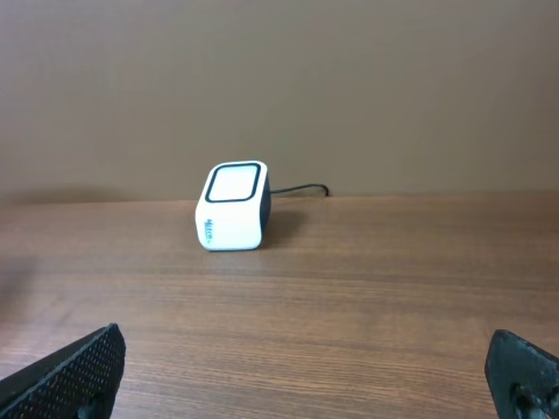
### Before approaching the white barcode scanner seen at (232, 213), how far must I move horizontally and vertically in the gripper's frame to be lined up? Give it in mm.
Go 98 mm left and 141 mm down.

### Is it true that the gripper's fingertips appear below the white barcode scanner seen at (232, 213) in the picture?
Yes.

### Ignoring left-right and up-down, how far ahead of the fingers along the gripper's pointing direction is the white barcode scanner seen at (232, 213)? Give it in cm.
Around 37.6 cm to go.

